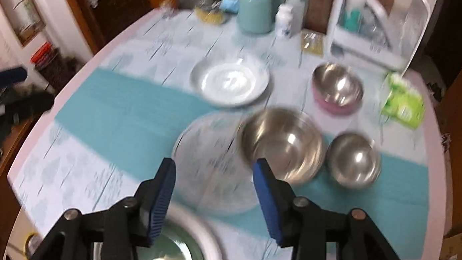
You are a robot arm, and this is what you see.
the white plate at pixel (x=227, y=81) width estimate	18.4cm
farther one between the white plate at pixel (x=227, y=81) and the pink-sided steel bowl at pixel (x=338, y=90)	the white plate
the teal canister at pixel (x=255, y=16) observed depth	54.4cm
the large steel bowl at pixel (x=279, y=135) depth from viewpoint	36.8cm
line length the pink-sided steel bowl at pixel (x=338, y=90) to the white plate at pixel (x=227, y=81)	26.2cm
